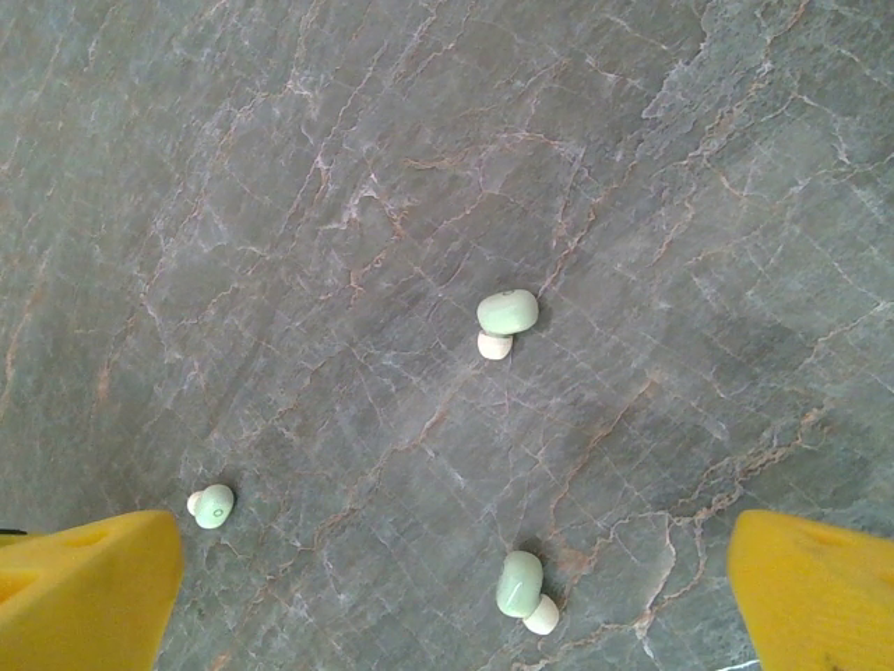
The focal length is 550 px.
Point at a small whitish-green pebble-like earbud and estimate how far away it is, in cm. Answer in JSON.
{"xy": [210, 503], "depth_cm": 25.3}
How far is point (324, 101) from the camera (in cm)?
24.5
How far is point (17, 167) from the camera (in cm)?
37.9
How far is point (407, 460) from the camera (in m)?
0.22
